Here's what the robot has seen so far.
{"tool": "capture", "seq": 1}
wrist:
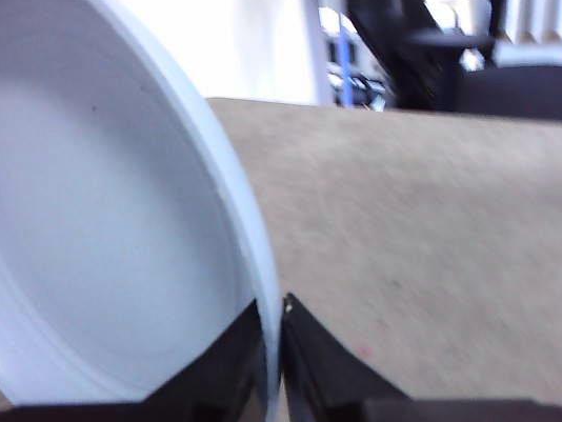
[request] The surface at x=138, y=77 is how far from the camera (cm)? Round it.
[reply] ~12 centimetres
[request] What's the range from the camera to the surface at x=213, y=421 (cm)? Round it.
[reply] ~7 centimetres
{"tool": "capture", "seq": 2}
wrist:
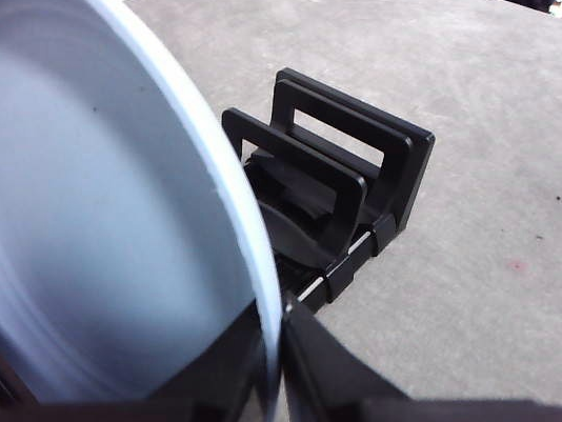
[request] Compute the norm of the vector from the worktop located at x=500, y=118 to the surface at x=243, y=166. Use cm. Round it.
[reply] ~26 centimetres
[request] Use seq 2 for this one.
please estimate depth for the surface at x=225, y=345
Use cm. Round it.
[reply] ~10 centimetres
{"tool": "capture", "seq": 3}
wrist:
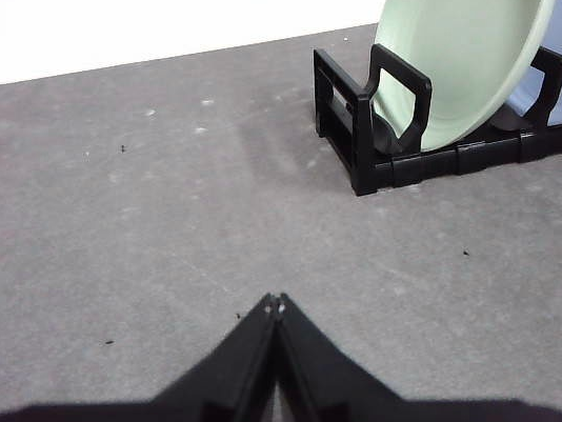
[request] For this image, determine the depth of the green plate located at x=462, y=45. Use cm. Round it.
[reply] ~37 centimetres
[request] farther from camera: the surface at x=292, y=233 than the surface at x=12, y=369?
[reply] Yes
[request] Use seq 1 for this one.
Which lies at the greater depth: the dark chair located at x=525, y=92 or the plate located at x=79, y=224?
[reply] The dark chair
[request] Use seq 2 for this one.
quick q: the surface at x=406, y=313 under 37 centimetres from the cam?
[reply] Yes
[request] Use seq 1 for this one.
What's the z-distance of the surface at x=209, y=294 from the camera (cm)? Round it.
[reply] ~15 centimetres
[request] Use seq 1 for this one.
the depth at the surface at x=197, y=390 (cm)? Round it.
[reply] ~8 centimetres
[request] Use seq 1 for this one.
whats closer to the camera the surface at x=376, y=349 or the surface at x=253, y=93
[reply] The surface at x=376, y=349
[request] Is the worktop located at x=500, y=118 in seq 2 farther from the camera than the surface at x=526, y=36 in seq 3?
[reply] Yes
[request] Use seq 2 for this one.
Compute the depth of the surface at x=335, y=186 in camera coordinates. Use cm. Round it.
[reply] ~27 centimetres
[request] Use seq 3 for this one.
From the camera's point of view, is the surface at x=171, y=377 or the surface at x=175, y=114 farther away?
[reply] The surface at x=175, y=114
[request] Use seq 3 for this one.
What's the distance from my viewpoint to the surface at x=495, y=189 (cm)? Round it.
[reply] ~35 centimetres
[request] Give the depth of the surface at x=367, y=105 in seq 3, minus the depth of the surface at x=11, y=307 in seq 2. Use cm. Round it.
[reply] 14 centimetres
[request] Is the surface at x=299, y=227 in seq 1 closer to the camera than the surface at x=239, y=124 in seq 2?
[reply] No
